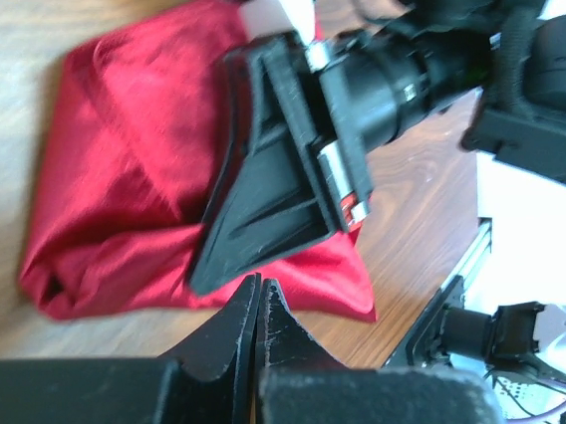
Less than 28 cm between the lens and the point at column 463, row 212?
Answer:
no
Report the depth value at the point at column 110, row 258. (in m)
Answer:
0.167
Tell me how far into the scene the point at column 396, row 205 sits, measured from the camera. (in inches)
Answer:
16.5
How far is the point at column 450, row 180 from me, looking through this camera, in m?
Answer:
0.556
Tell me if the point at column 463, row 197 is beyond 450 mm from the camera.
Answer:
yes
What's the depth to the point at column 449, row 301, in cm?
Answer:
55.2
